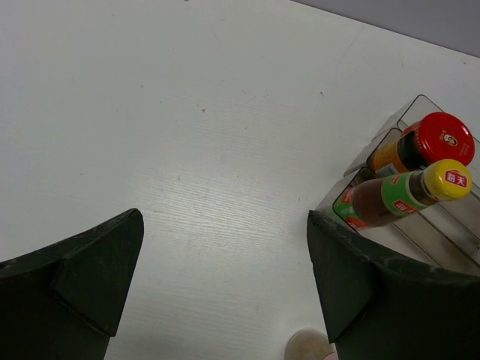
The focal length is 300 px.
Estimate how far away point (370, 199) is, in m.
0.30
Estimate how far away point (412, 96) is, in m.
0.49
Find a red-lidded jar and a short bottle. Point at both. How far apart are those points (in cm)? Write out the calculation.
Red-lidded jar: pixel (439, 138), depth ≈ 30.4 cm
Short bottle: pixel (380, 202), depth ≈ 28.6 cm
Offset in the image plane ≈ 9.7 cm
Depth offset = 30.4 - 28.6 = 1.8 cm
Distance = √(offset in the image plane² + depth offset²) = √(9.7² + 1.8²) = 9.9 cm
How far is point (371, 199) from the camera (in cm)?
29.8
